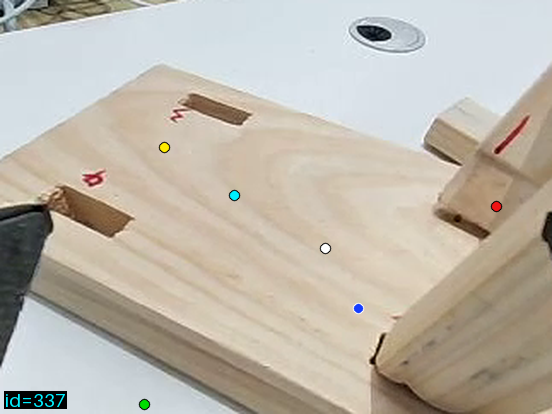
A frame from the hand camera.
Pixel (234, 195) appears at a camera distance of 8.1 inches.
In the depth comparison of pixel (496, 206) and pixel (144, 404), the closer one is pixel (144, 404).
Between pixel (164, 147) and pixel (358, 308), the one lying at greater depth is pixel (164, 147).
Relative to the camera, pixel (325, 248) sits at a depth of 7.5 inches.
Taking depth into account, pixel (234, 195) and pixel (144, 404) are 3.2 inches apart.
